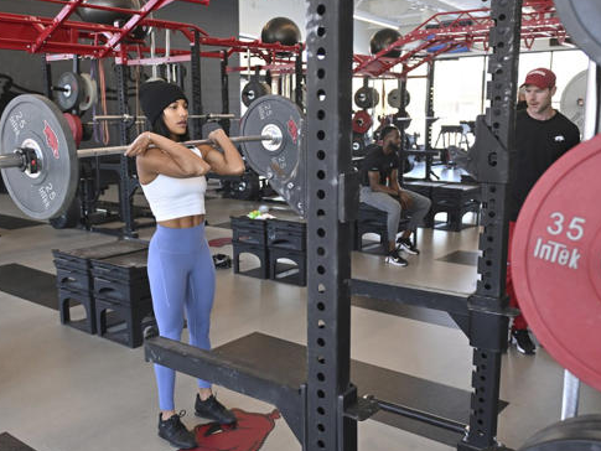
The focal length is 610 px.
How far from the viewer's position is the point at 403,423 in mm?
2367

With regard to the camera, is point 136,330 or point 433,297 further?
point 136,330

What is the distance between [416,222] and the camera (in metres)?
5.31

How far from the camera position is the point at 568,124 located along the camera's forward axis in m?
2.87

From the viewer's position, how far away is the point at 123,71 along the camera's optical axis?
6.05 meters

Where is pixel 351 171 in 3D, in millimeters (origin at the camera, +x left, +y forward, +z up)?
(-90, 1090, 95)

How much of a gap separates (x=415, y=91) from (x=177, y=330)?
1679cm

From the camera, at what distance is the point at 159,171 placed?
1978 mm

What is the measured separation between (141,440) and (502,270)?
1424mm

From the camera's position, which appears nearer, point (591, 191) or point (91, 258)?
point (591, 191)

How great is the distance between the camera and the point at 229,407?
2.50 metres

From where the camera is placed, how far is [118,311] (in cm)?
322

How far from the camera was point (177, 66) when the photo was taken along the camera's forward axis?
779cm

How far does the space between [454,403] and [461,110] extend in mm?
14747

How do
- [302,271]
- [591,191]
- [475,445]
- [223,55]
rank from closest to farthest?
[591,191] → [475,445] → [302,271] → [223,55]

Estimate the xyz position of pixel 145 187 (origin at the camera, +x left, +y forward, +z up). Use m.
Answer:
(0.52, 2.06, 0.13)

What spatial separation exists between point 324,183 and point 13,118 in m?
1.28

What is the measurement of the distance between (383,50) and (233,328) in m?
6.24

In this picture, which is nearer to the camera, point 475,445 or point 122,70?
point 475,445

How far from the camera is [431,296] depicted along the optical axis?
171 cm

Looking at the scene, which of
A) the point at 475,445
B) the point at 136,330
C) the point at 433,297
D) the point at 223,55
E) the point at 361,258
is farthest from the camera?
the point at 223,55

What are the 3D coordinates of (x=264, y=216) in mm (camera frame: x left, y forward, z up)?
(261, 4409, 66)

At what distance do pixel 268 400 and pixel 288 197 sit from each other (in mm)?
2680
